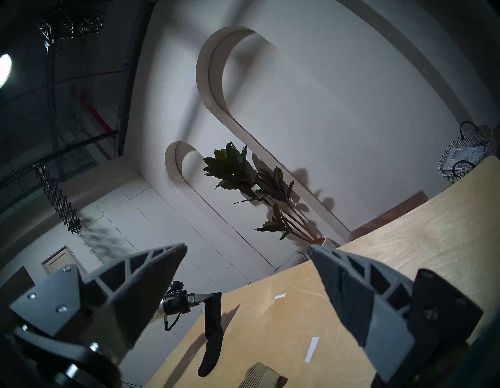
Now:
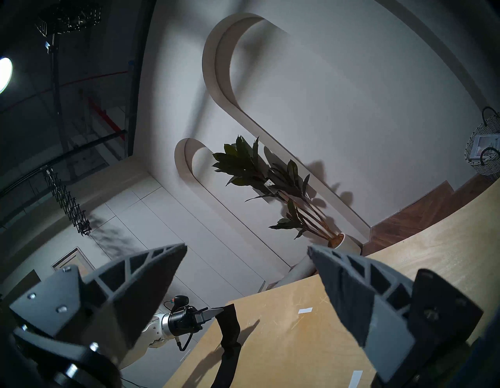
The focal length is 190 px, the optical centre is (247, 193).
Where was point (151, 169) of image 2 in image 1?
[141, 170]
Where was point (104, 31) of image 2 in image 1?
[100, 31]
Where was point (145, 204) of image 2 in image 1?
[134, 204]
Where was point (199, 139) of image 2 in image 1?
[190, 143]
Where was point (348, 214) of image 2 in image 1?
[329, 219]
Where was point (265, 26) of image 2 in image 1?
[257, 39]
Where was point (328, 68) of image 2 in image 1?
[314, 83]
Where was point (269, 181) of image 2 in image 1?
[256, 185]
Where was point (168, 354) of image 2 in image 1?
[155, 352]
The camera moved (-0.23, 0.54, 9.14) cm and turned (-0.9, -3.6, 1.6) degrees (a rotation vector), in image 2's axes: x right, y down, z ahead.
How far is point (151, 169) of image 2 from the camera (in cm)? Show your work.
In image 1: (141, 170)
Lens distortion: small
Corrected for the turn = (141, 170) rotated by (0.9, 3.6, -1.6) degrees = (155, 170)
Shift in x = 155 - 151 = 4 px, too small to triangulate
Depth by eye ≈ 291.0 cm
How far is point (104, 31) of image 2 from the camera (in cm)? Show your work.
In image 1: (100, 31)
Lens distortion: too large to triangulate
Depth by eye ≈ 243.4 cm
